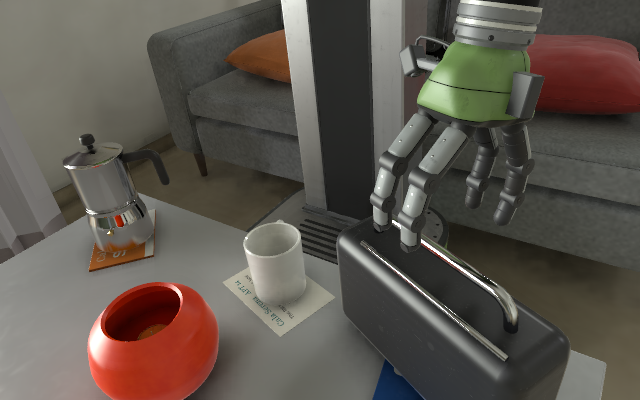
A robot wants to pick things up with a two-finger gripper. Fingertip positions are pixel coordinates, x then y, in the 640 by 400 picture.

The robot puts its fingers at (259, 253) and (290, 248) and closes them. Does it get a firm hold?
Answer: No

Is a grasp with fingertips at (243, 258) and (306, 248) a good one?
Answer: Yes

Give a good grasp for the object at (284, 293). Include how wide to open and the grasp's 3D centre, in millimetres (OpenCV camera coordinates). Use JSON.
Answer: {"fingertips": [[243, 262], [306, 249]], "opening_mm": 90, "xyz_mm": [-63, 79, 638]}

